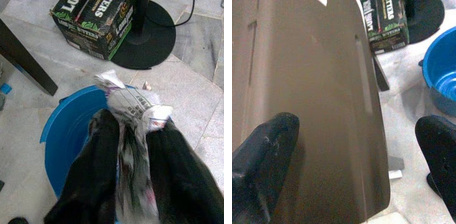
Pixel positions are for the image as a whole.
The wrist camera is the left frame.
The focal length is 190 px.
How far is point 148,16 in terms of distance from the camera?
26.84 inches

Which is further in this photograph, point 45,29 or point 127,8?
point 45,29

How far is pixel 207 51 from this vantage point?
675 millimetres

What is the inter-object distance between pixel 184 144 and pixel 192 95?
633 mm

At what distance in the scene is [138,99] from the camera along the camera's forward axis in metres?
0.077

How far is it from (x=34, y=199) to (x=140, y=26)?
64.1 centimetres

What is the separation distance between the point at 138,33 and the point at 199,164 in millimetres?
667

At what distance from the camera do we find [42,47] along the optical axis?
2.245ft

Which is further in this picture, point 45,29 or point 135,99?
point 45,29

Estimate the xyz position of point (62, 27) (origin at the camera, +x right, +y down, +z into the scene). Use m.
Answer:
(-0.153, -0.260, 0.583)

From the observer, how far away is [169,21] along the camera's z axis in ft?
2.236

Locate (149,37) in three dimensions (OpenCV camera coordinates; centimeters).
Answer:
(13.4, -26.5, 66.7)

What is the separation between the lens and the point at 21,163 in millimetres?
601

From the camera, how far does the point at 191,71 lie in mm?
660

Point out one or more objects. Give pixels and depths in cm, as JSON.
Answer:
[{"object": "crumpled wrapper", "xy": [131, 109], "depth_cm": 7.8}]

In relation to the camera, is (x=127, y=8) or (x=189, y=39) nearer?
(x=127, y=8)

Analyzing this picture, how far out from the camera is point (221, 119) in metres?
0.623

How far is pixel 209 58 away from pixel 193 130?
27.4cm
